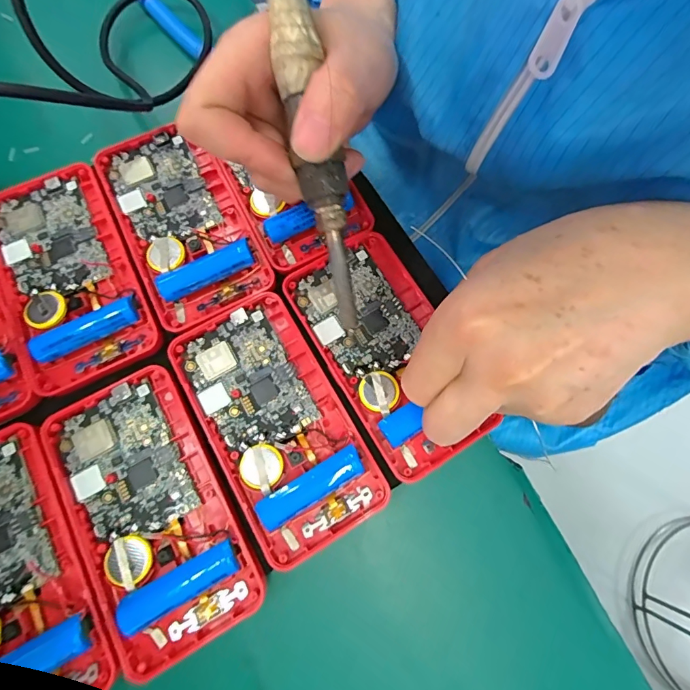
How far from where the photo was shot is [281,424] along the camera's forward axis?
8.30 inches

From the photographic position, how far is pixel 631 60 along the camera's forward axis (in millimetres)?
131

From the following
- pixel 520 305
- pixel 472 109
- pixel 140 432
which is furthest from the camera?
pixel 140 432

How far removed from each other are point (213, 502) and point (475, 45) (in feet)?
0.766

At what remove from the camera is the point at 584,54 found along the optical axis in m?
0.137

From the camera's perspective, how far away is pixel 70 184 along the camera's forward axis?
0.246 meters

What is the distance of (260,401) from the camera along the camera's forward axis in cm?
21.4

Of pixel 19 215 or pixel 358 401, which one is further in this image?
pixel 19 215

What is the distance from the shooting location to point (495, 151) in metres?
0.188

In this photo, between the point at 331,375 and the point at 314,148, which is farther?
the point at 331,375

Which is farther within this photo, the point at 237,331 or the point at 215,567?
the point at 237,331

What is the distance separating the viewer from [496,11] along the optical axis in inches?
6.22

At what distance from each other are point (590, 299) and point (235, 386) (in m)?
0.160

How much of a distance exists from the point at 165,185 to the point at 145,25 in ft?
0.500

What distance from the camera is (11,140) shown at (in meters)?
0.268

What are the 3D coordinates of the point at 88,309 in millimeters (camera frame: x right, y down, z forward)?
(-130, -19, 224)

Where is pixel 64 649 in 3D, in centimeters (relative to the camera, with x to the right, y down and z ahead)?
(-11.2, 12.2, 18.4)

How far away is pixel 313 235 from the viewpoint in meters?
0.238

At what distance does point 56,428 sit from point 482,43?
0.841 ft

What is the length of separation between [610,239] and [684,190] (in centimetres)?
4.2

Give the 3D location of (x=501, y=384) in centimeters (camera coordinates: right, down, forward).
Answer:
(5.3, 1.3, 14.2)

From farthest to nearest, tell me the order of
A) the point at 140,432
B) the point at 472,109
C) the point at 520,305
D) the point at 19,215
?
the point at 19,215 → the point at 140,432 → the point at 472,109 → the point at 520,305

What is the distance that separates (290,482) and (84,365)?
11.9 centimetres
